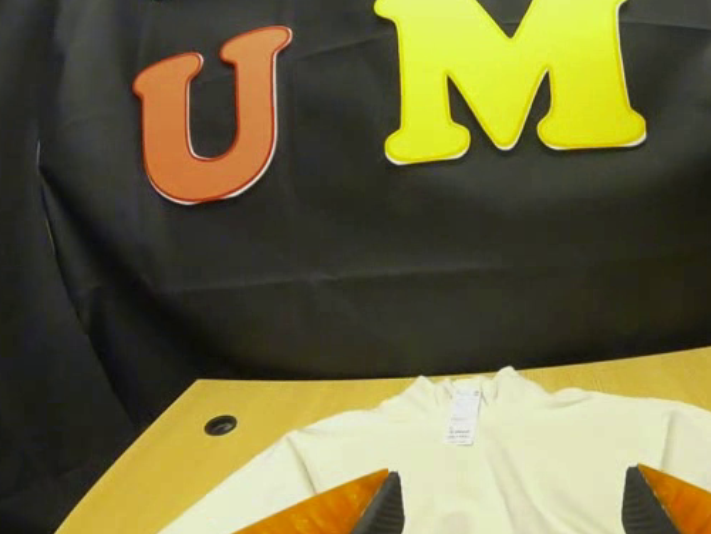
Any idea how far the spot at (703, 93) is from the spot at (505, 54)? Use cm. 27.2
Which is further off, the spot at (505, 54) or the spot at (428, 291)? spot at (428, 291)
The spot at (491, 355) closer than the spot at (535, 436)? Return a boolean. false
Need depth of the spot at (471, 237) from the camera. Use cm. 57.4
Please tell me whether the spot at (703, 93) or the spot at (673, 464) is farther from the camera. spot at (703, 93)
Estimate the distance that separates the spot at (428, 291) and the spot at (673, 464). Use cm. 39.6
